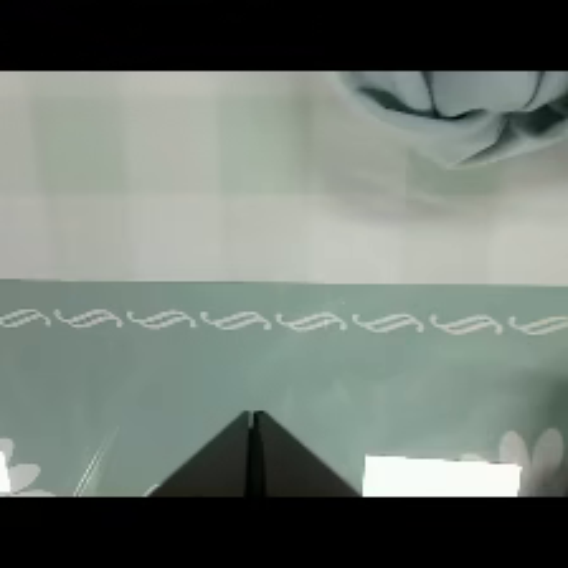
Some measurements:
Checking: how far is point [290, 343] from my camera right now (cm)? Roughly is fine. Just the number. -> 28
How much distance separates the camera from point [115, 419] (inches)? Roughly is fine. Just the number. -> 12
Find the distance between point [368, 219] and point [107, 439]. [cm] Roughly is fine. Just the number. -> 18
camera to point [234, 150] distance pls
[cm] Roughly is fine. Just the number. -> 25
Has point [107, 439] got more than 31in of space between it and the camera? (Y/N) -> N.
